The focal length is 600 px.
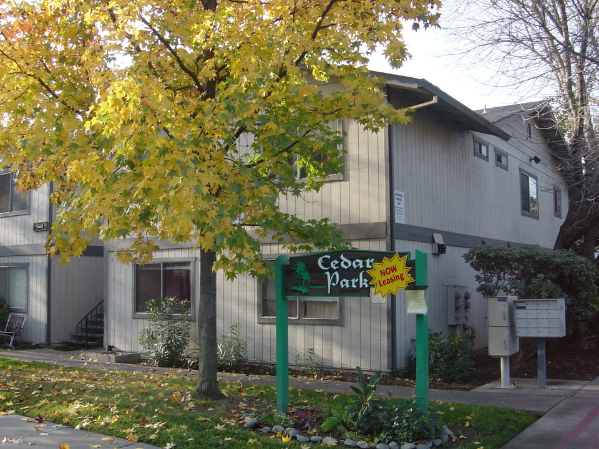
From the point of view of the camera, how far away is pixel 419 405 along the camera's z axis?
22.4 feet

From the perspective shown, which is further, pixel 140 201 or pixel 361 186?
pixel 361 186

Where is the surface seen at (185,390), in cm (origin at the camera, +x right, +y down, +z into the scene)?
(-173, 253, 913)

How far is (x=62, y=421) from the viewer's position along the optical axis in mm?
7652

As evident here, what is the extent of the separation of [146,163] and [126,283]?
336 inches

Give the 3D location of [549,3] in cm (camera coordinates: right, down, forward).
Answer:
(542, -480, 1302)

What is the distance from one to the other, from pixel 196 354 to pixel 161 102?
7.25 metres

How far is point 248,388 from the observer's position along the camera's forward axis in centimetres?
952

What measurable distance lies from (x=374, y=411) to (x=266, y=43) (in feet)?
15.6

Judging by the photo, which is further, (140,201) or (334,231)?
(334,231)

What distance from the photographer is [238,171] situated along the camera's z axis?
7.45 meters

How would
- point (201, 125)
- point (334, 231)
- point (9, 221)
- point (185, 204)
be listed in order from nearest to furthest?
point (185, 204) → point (201, 125) → point (334, 231) → point (9, 221)

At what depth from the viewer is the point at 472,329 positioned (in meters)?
13.4

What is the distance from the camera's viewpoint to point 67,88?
8.27 meters

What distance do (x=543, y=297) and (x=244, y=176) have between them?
272 inches

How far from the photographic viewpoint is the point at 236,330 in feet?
41.2

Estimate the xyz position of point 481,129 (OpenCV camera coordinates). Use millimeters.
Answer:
(4312, -2256, 14242)

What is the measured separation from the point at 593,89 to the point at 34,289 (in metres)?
15.1

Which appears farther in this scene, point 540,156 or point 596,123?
point 540,156

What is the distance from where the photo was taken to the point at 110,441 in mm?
6703

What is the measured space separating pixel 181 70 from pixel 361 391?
5042 millimetres

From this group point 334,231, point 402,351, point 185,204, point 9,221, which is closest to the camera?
point 185,204

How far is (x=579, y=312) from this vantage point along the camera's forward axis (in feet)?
39.4
